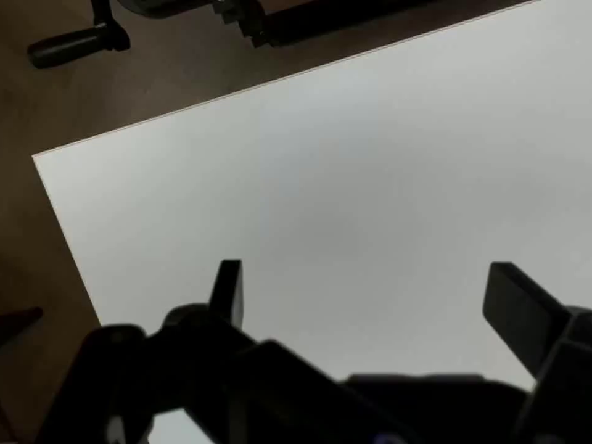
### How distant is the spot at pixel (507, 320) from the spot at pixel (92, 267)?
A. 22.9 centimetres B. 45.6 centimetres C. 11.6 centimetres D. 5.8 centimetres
B. 45.6 centimetres

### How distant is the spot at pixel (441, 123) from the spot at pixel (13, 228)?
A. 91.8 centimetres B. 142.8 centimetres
B. 142.8 centimetres

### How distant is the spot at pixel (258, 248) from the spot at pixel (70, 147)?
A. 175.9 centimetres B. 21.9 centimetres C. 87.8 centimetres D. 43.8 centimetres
B. 21.9 centimetres

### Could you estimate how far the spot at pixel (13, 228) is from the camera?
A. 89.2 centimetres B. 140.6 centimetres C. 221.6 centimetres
B. 140.6 centimetres

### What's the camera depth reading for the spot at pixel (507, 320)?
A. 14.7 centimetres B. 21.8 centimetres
A. 14.7 centimetres

